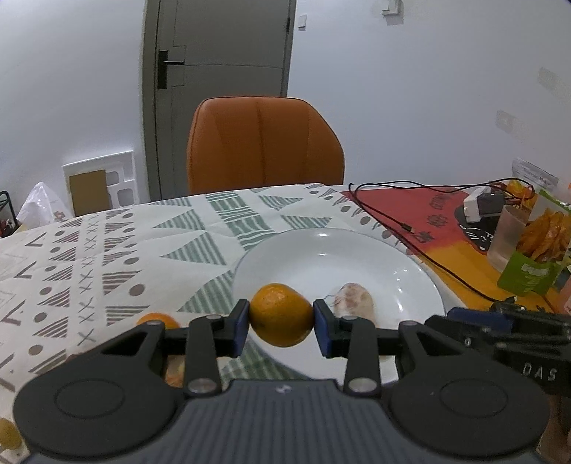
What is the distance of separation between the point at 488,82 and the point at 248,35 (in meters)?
1.321

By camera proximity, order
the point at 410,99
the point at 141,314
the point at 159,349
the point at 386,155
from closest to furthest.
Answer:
the point at 159,349 < the point at 141,314 < the point at 410,99 < the point at 386,155

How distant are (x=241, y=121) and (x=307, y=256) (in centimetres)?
51.4

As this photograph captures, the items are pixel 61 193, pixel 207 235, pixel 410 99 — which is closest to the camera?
pixel 207 235

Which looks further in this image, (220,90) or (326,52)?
(220,90)

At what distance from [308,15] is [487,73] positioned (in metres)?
1.132

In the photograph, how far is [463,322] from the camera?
0.142 meters

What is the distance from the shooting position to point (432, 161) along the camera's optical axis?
0.817 m

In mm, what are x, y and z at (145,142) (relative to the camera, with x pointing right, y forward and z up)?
(-805, 1368, 518)

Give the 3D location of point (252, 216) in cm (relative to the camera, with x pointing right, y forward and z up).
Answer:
(-4.9, 40.4, 2.4)

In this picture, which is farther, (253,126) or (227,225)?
(253,126)

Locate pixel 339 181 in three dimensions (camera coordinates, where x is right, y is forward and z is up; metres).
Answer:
(0.164, 0.813, 0.154)

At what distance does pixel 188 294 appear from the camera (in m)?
0.258

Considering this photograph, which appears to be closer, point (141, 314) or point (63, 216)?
point (141, 314)

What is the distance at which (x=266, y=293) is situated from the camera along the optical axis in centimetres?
13.7

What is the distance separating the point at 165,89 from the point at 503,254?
5.296 ft

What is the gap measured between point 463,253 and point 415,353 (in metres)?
0.420

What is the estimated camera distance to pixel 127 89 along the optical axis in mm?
1168

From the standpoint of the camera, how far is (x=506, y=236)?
0.335m

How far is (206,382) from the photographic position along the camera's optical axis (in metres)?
0.059

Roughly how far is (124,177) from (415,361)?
5.532 ft

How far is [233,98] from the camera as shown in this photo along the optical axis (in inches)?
27.17

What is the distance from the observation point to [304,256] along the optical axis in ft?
1.022
